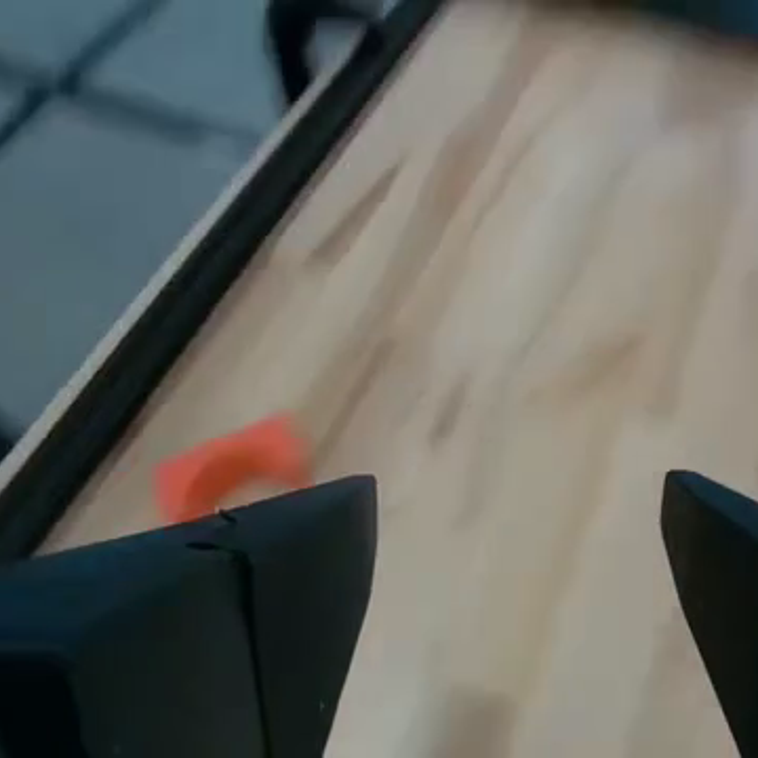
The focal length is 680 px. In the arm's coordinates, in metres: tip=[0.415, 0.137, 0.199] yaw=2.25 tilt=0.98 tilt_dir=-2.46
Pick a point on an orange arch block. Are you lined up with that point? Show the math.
Orange arch block: pixel (251, 455)
Spot straight below the gripper: (487, 729)
Gap right in the picture ≈ -0.108 m
Gap up in the picture ≈ 0.109 m
Picture right, in the arm's axes = (cos(yaw), sin(yaw)) = (cos(2.25), sin(2.25)) = (-0.628, 0.778)
Picture up, in the arm's axes = (-sin(yaw), cos(yaw)) = (-0.778, -0.628)
Move = gap right · picture right + gap up · picture up = -0.108 · (-0.628, 0.778) + 0.109 · (-0.778, -0.628) = (-0.017, -0.152) m
Goal = tip + move = (0.415, 0.137) + (-0.017, -0.152) = (0.398, -0.015) m
Length of the move = √((-0.017)² + (-0.152)²) = 0.153 m
Lined up (within 0.02 m)? 0.153 ≥ 0.02, so no
